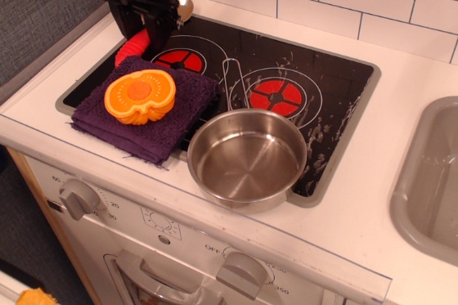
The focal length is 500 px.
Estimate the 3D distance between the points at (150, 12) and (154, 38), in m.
0.032
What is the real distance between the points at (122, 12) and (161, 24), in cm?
5.2
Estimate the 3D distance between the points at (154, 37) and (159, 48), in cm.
1.6
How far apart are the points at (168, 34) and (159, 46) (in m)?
0.020
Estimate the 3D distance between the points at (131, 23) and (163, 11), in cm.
6.4
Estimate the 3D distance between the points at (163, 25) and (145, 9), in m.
0.025
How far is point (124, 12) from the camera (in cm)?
52.4
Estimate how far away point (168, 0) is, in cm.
48.2
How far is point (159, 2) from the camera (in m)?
0.481
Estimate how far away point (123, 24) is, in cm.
52.9
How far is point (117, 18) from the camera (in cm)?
52.4
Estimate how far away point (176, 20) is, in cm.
49.0
